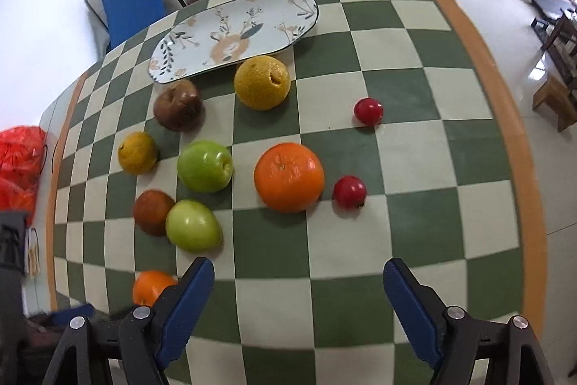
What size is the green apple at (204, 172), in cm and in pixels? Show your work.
Real span ≈ 5.4 cm
Endpoints: (204, 140), (204, 192)
Span in pixels = 192 - 140 = 52 px
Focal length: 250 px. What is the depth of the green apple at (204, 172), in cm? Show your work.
Depth = focal length × real span / span in pixels = 250 × 5.4 / 52 = 26.0 cm
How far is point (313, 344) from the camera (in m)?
0.223
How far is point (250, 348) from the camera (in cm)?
23.4
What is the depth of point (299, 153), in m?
0.223
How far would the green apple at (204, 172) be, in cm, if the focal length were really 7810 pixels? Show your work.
Depth = focal length × real span / span in pixels = 7810 × 5.4 / 52 = 811.0 cm
